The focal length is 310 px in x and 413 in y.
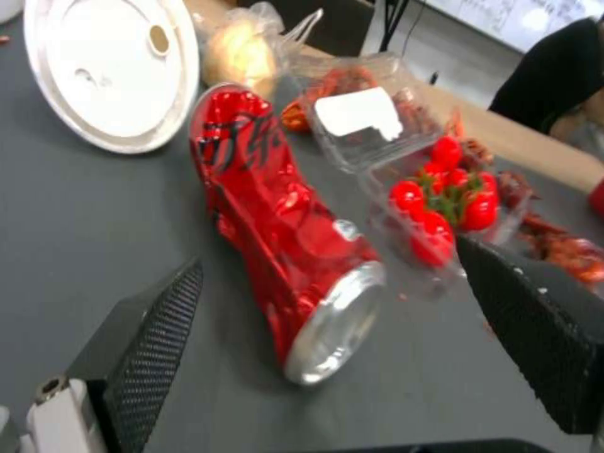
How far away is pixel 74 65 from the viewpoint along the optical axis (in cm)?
17.1

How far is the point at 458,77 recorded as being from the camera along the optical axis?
2.709m

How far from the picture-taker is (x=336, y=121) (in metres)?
0.279

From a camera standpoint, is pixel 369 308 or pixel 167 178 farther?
pixel 167 178

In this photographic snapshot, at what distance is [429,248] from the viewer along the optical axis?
0.681ft

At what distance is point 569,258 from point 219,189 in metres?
0.316

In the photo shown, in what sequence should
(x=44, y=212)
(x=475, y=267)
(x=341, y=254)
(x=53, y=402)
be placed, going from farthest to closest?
1. (x=44, y=212)
2. (x=341, y=254)
3. (x=475, y=267)
4. (x=53, y=402)

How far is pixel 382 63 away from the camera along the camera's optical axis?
36.9 cm

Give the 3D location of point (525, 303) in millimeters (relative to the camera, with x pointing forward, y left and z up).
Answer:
(83, -61, -14)

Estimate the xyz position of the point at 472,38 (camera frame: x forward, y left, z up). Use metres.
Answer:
(2.539, -1.438, 1.213)

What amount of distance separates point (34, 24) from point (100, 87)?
3.5cm

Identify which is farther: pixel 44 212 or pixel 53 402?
pixel 44 212

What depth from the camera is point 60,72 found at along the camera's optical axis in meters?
0.169

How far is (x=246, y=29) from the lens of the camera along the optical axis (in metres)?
0.288

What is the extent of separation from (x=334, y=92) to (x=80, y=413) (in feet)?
0.964

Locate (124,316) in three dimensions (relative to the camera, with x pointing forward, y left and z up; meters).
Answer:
(0.087, 0.049, -0.017)

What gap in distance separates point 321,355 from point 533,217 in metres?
0.321

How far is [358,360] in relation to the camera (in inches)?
6.41

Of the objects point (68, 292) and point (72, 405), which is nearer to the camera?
point (72, 405)

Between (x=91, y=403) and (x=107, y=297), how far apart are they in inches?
3.32

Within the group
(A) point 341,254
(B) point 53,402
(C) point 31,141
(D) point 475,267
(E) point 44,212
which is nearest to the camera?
(B) point 53,402

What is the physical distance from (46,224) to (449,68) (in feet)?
10.141

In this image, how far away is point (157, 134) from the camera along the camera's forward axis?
0.663ft
